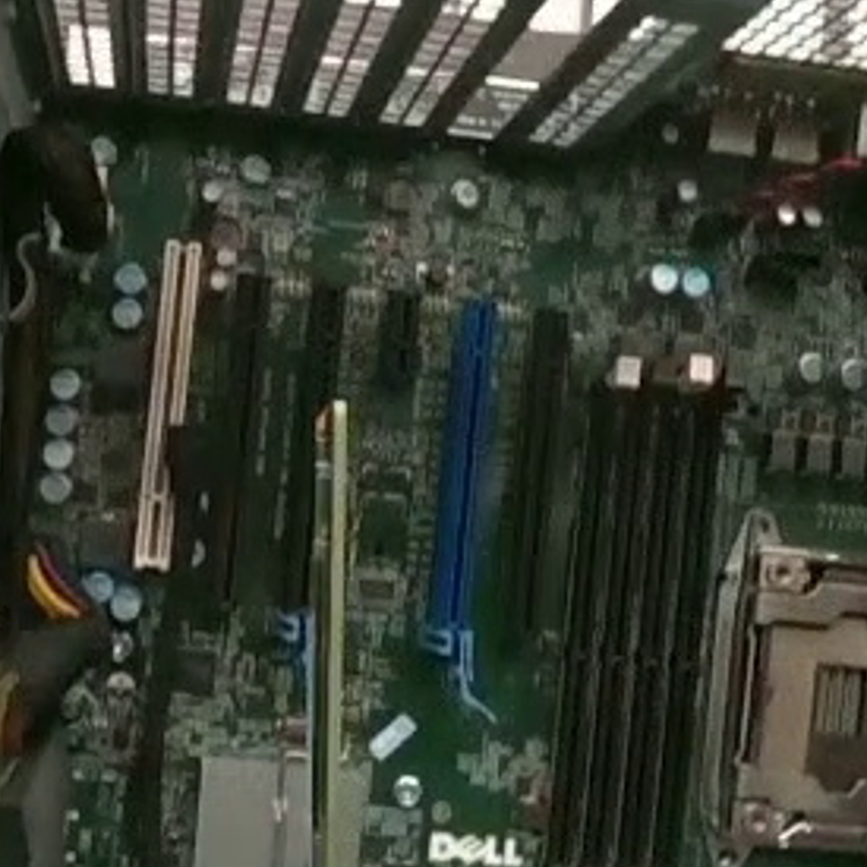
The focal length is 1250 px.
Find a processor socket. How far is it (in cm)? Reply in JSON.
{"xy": [840, 676], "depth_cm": 35.2}
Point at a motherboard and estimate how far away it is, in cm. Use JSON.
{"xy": [692, 490], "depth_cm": 34.9}
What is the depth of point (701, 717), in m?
0.352
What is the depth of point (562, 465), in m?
0.349
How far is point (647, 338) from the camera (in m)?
0.346
